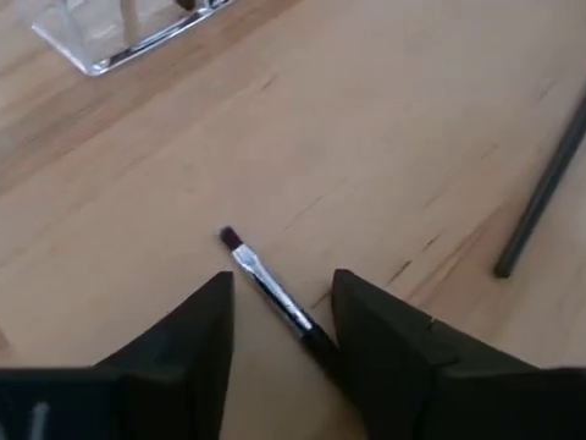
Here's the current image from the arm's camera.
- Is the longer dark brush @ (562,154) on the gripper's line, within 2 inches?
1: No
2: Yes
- 1
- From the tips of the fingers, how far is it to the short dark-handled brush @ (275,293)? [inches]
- 0.3 inches
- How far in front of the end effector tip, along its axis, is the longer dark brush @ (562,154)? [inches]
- 0.9 inches
